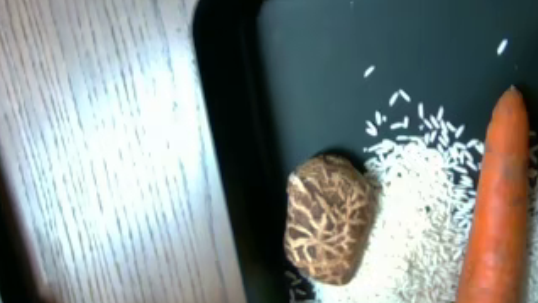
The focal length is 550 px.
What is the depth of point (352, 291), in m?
0.284
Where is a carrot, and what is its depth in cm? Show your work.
Location: (494, 266)
Edge pixels: (473, 229), (525, 238)
Apparent size = √((525 - 473)² + (238 - 229)²) = 53 px
Real size ≈ 2.3 cm
Depth = focal length · real size / apparent size = 550 · 2.3 / 53 = 23.9 cm
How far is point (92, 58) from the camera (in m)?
0.279
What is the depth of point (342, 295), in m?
0.286
